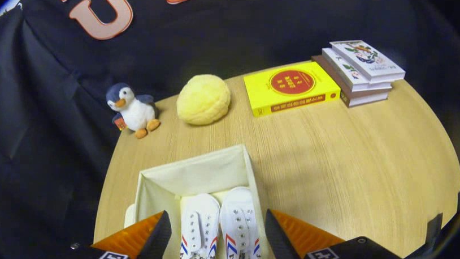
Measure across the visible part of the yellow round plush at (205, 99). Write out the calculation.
Actual size ≈ 14.3 cm
Opposite edges: (177, 99), (230, 99)
Size in the image = 230 - 177 = 53 px
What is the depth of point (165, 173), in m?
0.290
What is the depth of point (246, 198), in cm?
29.5
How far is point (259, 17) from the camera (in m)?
0.490
